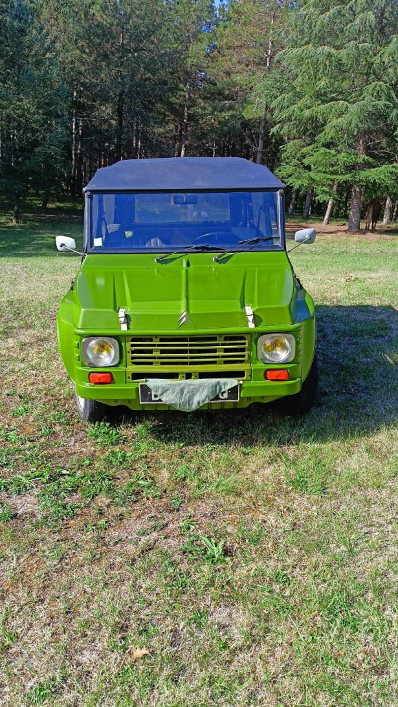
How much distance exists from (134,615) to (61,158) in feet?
75.2

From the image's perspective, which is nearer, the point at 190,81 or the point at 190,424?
the point at 190,424

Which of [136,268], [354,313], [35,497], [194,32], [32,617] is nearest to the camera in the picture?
[32,617]

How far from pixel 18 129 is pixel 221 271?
21063mm

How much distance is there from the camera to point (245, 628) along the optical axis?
2382mm

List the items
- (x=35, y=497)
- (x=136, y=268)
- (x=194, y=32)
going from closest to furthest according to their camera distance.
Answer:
(x=35, y=497), (x=136, y=268), (x=194, y=32)

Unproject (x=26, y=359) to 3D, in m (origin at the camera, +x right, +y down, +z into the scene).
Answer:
(-1.97, 0.07, 6.10)

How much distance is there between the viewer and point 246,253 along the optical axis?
4372 mm

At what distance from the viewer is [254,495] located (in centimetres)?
342

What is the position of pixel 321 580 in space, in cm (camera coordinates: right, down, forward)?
(61, 113, 267)

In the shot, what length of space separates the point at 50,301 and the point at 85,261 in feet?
16.6

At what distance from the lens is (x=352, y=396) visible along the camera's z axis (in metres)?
5.02

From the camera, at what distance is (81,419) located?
4498mm

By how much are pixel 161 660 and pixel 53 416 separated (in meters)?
2.72

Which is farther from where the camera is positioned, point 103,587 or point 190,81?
point 190,81

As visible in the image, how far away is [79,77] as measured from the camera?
2846cm

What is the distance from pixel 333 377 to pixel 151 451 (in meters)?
2.37

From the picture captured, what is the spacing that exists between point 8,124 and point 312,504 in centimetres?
2253

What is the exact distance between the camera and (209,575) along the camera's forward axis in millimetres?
2705

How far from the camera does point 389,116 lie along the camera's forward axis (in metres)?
20.5

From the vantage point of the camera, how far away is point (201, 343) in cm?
353

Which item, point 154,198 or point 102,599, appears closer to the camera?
point 102,599

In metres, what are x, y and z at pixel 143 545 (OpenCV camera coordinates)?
(-0.30, 1.06, 2.95)
